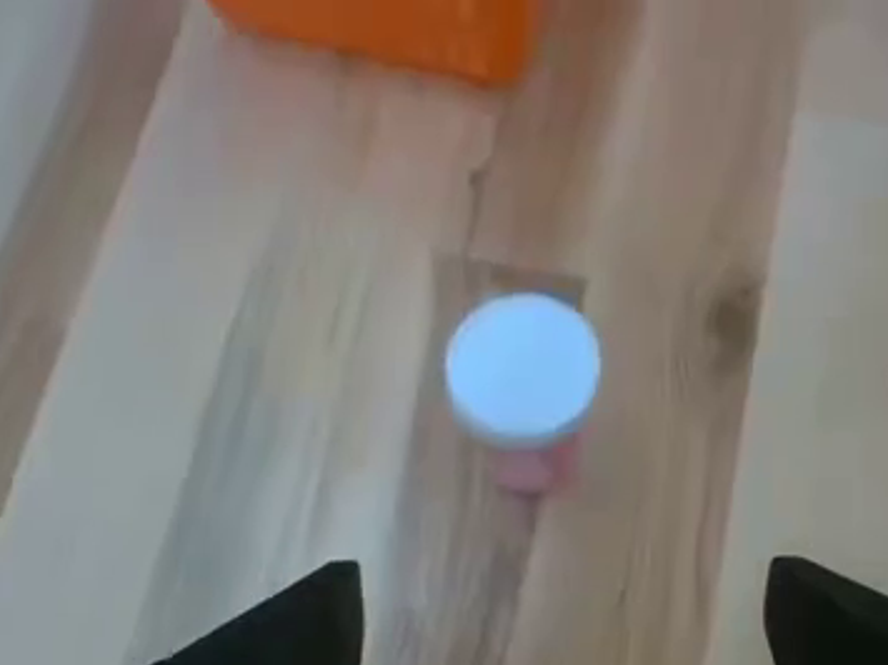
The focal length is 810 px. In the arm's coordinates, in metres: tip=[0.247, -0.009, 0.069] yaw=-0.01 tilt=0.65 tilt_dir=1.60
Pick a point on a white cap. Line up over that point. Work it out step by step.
White cap: at (524, 363)
Where the gripper would land: (555, 644)
Offset right in the picture ~ -0.005 m
Offset up in the picture ~ 0.042 m
Picture right, in the arm's axes = (cos(yaw), sin(yaw)) = (cos(-0.01), sin(-0.01)) = (1.000, -0.010)
Picture up, in the arm's axes = (-sin(yaw), cos(yaw)) = (0.010, 1.000)
Move = offset right * picture right + offset up * picture up = -0.005 * (1.000, -0.010) + 0.042 * (0.010, 1.000) = (-0.005, 0.042) m
New position = tip + move = (0.247, -0.009) + (-0.005, 0.042) = (0.242, 0.033) m
Distance to move = sqrt((-0.005)**2 + 0.042**2) = 0.042 m
Lined up to begin with (within 0.02 m)? 0.042 >= 0.02, so no
